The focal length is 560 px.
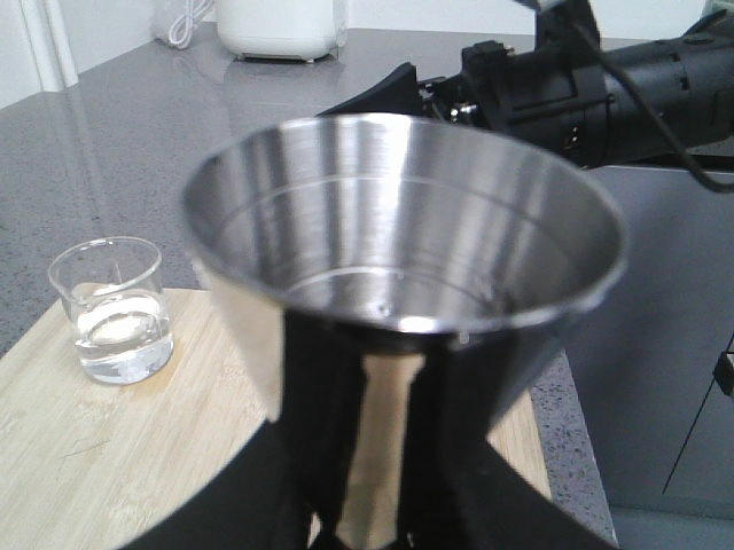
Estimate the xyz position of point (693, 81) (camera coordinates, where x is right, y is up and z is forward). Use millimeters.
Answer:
(150, 79, 264)

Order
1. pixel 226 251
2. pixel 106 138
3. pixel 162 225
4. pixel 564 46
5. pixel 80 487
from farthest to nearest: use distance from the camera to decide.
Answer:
pixel 106 138 → pixel 162 225 → pixel 564 46 → pixel 80 487 → pixel 226 251

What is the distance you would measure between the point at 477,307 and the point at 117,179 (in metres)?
0.514

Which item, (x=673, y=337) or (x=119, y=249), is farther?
(x=673, y=337)

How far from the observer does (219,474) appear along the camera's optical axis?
2.65 inches

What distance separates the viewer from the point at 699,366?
913 mm

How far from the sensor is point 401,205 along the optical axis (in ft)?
0.351

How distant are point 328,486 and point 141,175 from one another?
536mm

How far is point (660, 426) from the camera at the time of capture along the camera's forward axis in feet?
3.267

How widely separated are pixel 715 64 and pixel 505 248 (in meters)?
0.233

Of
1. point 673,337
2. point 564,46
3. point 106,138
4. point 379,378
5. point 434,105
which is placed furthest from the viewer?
point 673,337

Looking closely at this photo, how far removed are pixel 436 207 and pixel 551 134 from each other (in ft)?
0.584

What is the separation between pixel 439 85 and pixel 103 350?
8.82 inches

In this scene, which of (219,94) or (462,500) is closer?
(462,500)

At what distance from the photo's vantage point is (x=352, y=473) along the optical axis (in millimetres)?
68

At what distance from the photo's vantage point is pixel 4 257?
421 millimetres

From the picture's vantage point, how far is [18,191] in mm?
514

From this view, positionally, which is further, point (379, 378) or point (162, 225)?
point (162, 225)

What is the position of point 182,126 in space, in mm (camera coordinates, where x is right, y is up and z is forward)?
(-220, 149, 676)

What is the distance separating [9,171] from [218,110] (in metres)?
0.257

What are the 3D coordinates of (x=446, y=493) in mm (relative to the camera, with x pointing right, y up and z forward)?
(10, -29, 69)

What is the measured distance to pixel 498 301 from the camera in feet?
0.335

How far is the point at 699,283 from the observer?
0.838m
